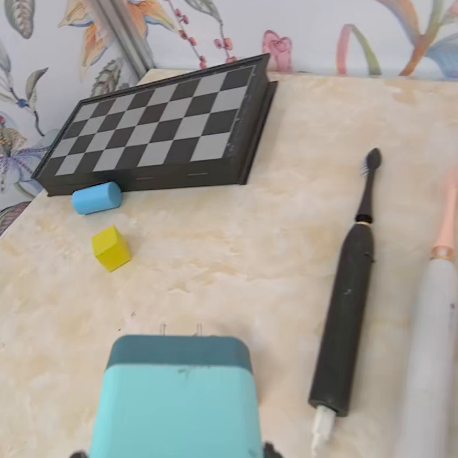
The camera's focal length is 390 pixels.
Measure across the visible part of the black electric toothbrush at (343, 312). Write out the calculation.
Physical size ≈ 23.0 cm
Endpoints: (321, 445), (371, 150)
Apparent size = √((371 − 321)² + (445 − 150)²) = 299 px
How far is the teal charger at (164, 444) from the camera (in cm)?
8.5
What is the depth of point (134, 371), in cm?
10.0
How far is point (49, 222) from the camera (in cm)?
53.2
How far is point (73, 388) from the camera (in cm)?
35.9
